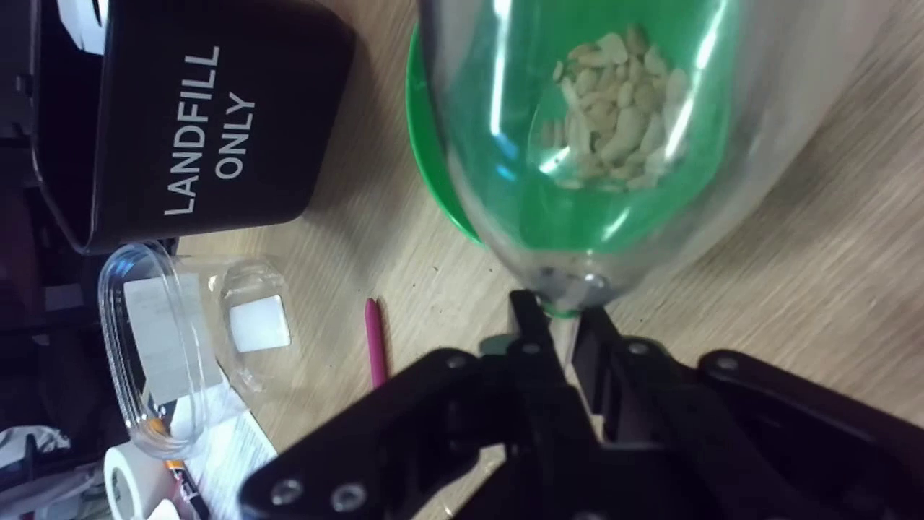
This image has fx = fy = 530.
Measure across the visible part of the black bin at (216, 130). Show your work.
True span ≈ 20.1 cm
Edges: (35, 126), (330, 126)
Span in the image = 330 - 35 = 295 px
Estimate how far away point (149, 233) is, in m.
0.344
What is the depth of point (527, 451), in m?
0.090
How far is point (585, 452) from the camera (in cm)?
8.5
